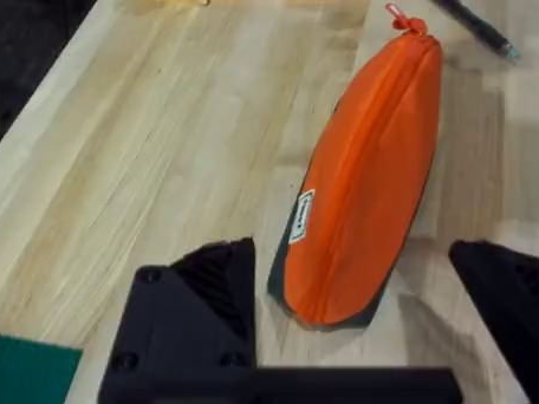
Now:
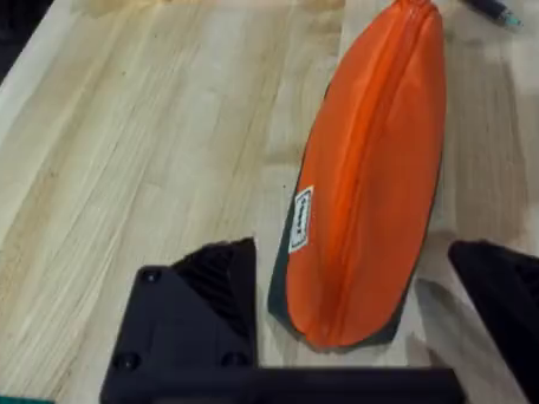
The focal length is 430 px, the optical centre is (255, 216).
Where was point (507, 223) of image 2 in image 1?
[481, 236]
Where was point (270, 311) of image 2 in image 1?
[268, 292]
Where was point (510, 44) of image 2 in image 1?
[507, 75]
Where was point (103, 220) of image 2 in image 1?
[132, 201]
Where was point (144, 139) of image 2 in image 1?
[173, 133]
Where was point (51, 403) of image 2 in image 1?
[80, 351]
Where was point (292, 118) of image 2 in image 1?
[304, 126]
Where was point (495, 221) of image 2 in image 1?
[471, 233]
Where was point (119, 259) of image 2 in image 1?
[144, 236]
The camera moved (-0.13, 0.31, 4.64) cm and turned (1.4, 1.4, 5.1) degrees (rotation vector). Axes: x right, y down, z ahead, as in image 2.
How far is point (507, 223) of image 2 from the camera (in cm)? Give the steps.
Match in image 1: (481, 236)
Lens distortion: small
Without the rotation = (481, 236) rotated by (-1.4, -1.4, -5.1) degrees = (469, 227)
Parallax in x = 469 - 507 = -38 px
Pixels from centre = 469 - 255 = 214 px
Depth = (focal length · move right - pixels from centre · move ahead) / parallax = (430 · (-0.13) - 214 · 4.64) / (-38) = (-55.9 - 992.96) / (-38) = -1048.86 / (-38) = 27.6 cm
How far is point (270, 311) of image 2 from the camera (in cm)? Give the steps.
Match in image 1: (268, 292)
Lens distortion: small
Without the rotation = (268, 292) rotated by (-1.4, -1.4, -5.1) degrees = (265, 302)
Parallax in y = 302 - 311 = -9 px, too small to triangulate
Depth by eye ≈ 26.3 cm
